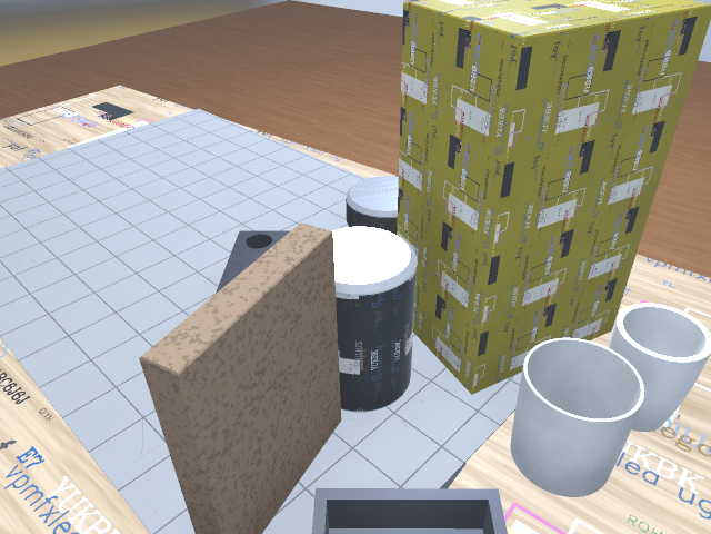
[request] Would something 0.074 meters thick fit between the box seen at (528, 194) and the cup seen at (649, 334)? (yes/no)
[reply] no
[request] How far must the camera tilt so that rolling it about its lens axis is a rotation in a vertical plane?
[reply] 35 degrees
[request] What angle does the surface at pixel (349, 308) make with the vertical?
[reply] 0 degrees
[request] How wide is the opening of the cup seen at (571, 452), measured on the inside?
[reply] 0.061 meters
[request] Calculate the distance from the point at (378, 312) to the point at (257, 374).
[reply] 0.096 meters
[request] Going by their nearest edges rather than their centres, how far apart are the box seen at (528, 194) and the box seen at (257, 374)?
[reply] 0.092 meters
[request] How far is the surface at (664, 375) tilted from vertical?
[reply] 2 degrees
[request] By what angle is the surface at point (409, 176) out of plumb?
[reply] 0 degrees
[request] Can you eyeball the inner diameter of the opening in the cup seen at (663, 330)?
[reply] 0.047 meters
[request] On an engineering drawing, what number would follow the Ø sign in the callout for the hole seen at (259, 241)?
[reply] 0.024 meters
